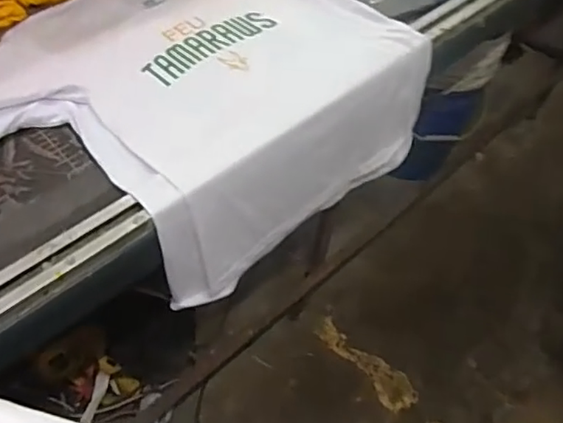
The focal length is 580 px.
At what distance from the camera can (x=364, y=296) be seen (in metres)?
1.636

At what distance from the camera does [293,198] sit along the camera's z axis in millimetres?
923

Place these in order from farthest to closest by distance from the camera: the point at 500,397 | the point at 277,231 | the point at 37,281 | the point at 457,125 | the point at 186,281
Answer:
the point at 457,125
the point at 500,397
the point at 277,231
the point at 186,281
the point at 37,281

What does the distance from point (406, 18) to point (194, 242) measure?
60.6 cm

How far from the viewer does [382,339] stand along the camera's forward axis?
158.3cm

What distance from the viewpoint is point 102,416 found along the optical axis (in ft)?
4.237

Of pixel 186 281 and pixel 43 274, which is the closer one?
pixel 43 274

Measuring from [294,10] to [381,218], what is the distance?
2.097 ft

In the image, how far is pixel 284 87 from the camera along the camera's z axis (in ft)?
3.023

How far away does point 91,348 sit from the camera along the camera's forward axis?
1349 millimetres

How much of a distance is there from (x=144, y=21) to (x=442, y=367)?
111.2cm

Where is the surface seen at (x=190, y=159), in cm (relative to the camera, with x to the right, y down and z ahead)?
(-13.0, -7.3, 79.7)

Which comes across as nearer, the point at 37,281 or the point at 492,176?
the point at 37,281

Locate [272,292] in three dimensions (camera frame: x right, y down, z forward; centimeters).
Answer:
(-2.7, 18.8, 140.7)

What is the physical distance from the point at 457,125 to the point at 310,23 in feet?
2.739

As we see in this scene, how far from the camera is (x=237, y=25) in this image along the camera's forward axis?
1.035 meters

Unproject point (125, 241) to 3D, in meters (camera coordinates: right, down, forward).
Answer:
(-0.198, 0.037, 0.721)

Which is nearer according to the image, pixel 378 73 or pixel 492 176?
pixel 378 73

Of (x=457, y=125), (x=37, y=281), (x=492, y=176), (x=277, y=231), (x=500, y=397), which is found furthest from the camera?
(x=492, y=176)

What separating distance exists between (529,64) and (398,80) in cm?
141.8

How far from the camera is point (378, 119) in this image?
101.3 cm

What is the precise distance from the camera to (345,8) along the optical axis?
1075 millimetres

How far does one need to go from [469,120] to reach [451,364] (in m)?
0.685
